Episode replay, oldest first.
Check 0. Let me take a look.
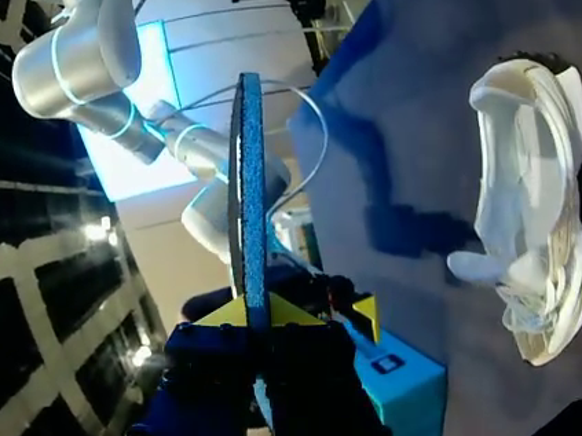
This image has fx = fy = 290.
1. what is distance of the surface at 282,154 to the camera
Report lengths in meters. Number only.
2.19
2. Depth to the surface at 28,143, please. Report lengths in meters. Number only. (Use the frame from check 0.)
3.16
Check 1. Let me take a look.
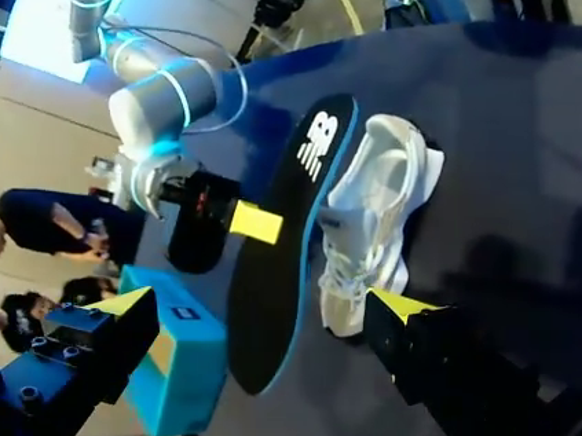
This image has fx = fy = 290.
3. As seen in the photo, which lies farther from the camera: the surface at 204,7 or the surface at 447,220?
surface at 204,7
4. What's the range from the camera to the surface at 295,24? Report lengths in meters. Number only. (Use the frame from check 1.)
1.90
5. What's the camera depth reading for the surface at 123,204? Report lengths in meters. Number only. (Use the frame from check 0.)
1.98
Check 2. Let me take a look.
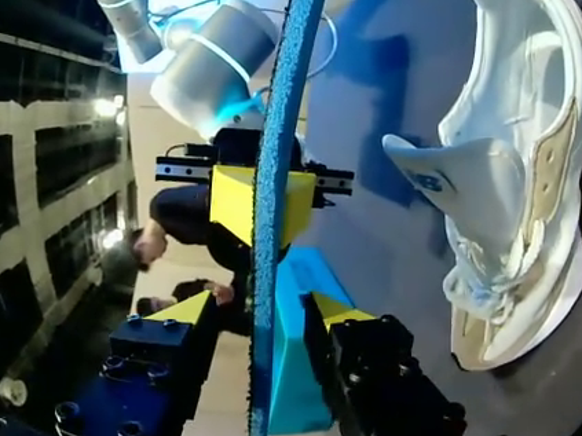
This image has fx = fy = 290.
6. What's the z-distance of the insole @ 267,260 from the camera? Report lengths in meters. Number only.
0.08
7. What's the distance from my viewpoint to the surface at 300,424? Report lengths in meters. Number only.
0.49
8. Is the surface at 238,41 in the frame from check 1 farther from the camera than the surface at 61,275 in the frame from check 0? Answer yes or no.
No
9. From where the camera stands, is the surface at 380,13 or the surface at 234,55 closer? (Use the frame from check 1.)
surface at 380,13
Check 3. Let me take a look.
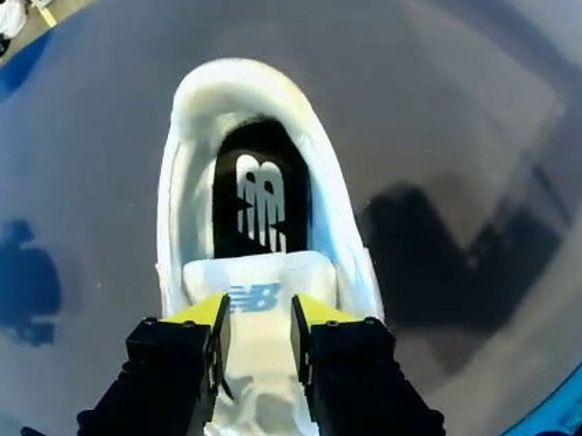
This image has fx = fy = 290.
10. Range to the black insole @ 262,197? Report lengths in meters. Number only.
0.16
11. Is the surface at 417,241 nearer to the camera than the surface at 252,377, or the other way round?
surface at 252,377
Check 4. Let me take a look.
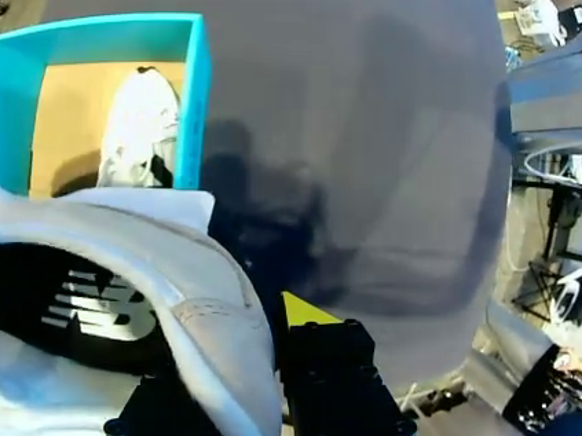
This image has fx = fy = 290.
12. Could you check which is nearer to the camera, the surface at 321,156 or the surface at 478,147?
surface at 321,156
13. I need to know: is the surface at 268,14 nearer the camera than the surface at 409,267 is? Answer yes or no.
Yes
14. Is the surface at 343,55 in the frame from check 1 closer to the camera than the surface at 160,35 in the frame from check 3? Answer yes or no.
No
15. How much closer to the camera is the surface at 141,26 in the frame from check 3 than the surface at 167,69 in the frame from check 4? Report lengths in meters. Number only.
0.14
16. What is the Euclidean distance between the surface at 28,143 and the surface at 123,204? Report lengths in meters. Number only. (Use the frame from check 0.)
3.33
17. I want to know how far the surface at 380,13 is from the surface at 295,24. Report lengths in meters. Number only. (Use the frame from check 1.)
0.80
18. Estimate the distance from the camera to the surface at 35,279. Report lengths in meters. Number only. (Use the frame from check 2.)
3.09
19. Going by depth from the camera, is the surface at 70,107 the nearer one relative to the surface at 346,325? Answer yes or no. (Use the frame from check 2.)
No
